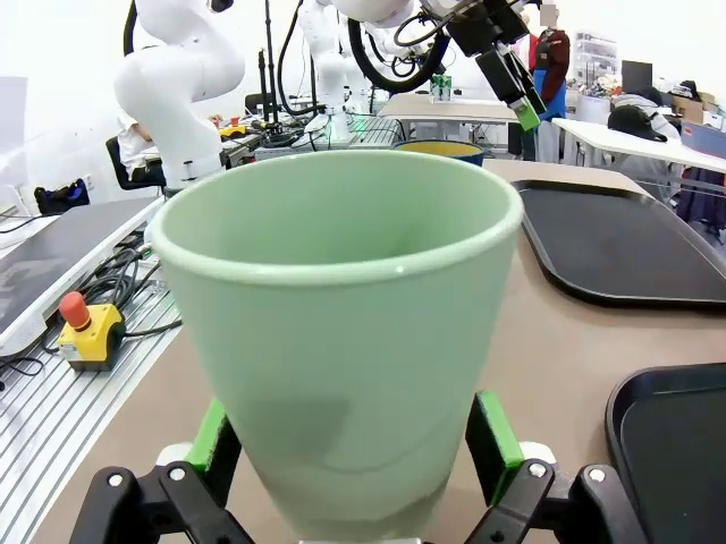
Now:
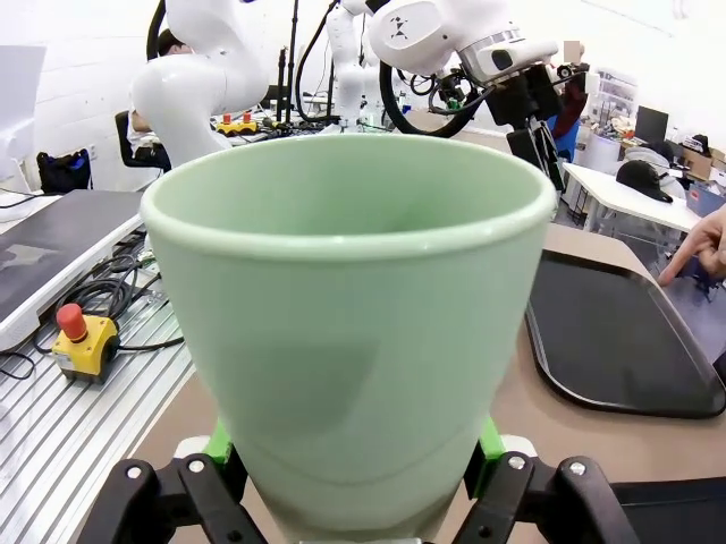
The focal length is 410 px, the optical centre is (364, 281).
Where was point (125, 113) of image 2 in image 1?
[115, 139]
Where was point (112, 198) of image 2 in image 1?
[109, 208]
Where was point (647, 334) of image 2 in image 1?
[656, 241]
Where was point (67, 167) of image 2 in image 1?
[65, 198]
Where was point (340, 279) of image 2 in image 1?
moved
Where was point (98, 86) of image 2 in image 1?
[85, 117]
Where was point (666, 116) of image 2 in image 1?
[650, 65]
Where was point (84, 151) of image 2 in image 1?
[80, 181]
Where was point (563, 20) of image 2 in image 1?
out of view
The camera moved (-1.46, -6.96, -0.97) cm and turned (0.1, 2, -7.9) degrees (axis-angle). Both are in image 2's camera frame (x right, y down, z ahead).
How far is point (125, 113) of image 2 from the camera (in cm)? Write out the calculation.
In image 1: (115, 139)
Lens distortion: too large to triangulate
Depth ~ 228.8 cm
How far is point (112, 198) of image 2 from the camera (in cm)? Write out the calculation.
In image 1: (109, 208)
Lens distortion: too large to triangulate
Depth ~ 92.0 cm
